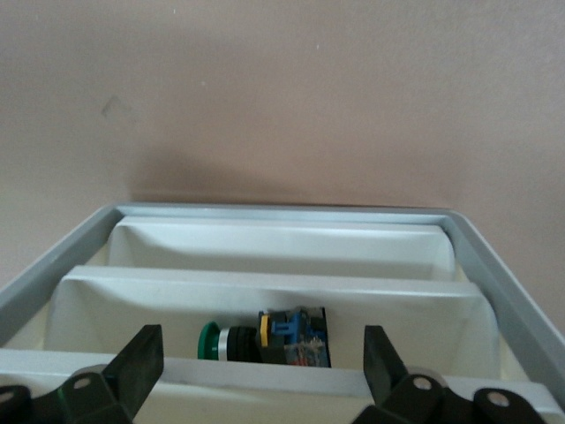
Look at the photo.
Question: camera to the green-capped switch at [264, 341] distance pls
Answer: The distance from the camera to the green-capped switch at [264, 341] is 19.2 cm.

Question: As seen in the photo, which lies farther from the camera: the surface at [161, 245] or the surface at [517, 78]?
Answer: When the surface at [161, 245] and the surface at [517, 78] are compared by camera distance, the farther is the surface at [161, 245].

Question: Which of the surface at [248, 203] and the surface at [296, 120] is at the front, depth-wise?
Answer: Between the surface at [248, 203] and the surface at [296, 120], the one that comes first in depth is the surface at [296, 120].

